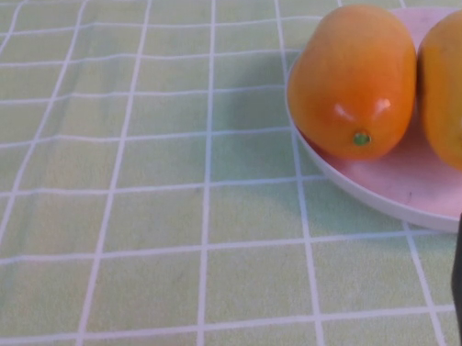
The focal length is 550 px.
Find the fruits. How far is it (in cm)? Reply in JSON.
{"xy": [354, 81], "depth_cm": 25.6}
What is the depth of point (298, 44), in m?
0.385
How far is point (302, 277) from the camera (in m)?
0.248
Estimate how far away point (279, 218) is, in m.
0.272
